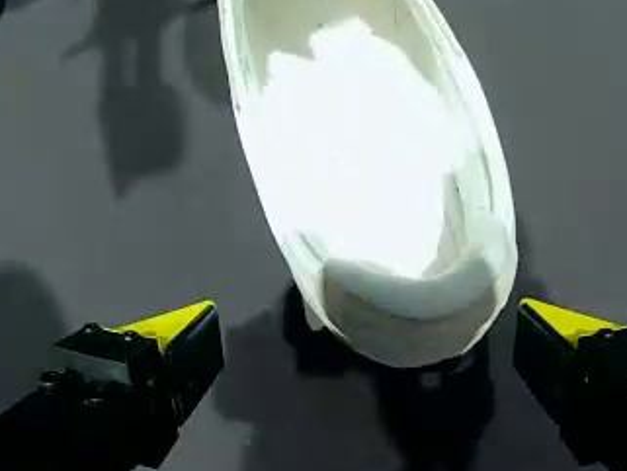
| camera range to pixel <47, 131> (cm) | 25.5 |
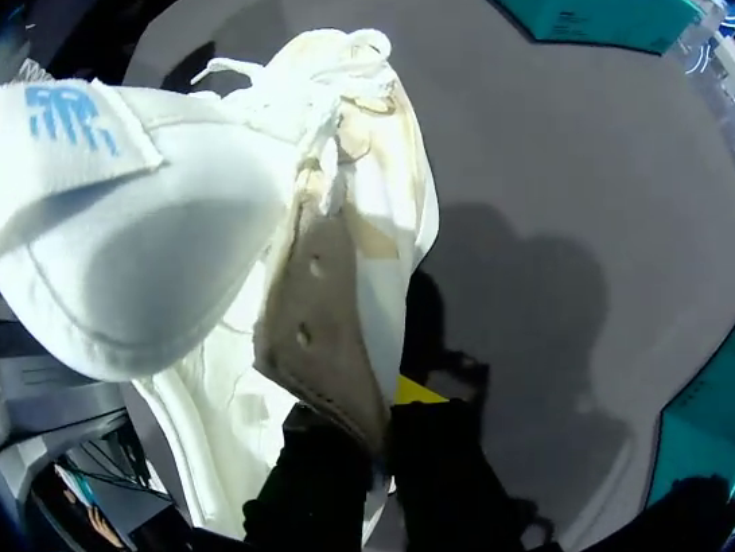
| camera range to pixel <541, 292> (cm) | 18.0 |
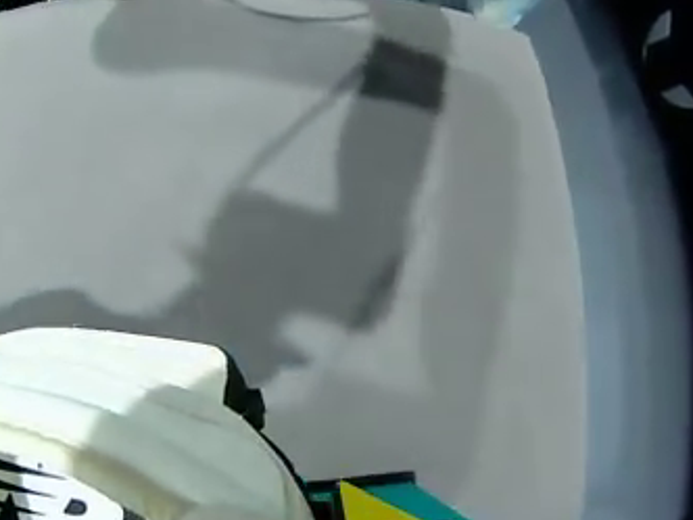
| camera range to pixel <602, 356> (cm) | 143.5 |
